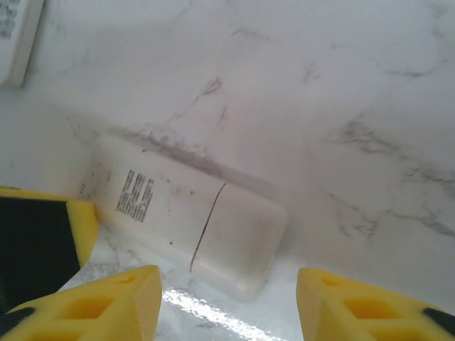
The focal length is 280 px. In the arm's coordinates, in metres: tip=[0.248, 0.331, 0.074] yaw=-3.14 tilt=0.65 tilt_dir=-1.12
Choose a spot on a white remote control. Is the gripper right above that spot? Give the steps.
White remote control: at (19, 14)
Spot straight below the gripper: (262, 257)
Gap right in the image ≈ -0.183 m
Gap up in the image ≈ 0.172 m
Image right, in the arm's axes = (cos(yaw), sin(yaw)) = (cos(-3.14), sin(-3.14)) = (-1.000, -0.002)
Image up, in the arm's axes = (-sin(yaw), cos(yaw)) = (0.002, -1.000)
Move = gap right × image right + gap up × image up = -0.183 × (-1.000, -0.002) + 0.172 × (0.002, -1.000) = (0.183, -0.172) m
New position = tip + move = (0.248, 0.331) + (0.183, -0.172) = (0.431, 0.159) m
Distance to move = √(0.183² + (-0.172)²) = 0.251 m
Lined up (within 0.02 m)? 0.251 ≥ 0.02, so no
